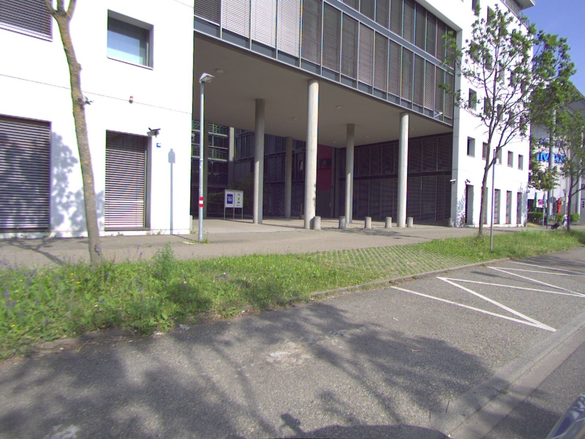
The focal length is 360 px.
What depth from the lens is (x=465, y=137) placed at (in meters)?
26.2

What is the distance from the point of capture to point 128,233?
453 inches

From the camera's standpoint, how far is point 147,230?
1183cm

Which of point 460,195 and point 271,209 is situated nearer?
point 460,195

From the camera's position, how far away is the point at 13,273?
522 centimetres

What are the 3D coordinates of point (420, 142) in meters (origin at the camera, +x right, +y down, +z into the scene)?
(10.61, -6.15, 29.79)

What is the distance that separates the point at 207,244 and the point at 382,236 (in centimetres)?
760

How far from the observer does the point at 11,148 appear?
10006 millimetres

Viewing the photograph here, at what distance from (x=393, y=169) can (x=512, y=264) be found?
74.7ft

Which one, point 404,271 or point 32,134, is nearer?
point 404,271

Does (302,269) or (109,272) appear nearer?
(109,272)

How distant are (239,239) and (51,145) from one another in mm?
5770

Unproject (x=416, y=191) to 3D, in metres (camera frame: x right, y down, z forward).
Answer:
(10.56, -2.31, 30.42)

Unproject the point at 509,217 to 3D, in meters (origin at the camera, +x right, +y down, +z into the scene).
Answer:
(19.92, -0.17, 32.81)

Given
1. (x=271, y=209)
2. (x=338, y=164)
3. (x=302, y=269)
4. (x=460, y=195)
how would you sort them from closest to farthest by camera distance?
(x=302, y=269) < (x=460, y=195) < (x=338, y=164) < (x=271, y=209)

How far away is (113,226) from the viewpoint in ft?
38.7

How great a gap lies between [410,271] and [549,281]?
10.5 feet

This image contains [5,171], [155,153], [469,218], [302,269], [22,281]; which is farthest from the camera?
[469,218]

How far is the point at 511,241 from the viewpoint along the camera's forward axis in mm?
14596

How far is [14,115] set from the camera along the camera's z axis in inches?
378

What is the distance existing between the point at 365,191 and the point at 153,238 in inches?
1023

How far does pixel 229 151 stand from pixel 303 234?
40091 mm

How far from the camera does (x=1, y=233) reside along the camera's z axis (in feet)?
31.2
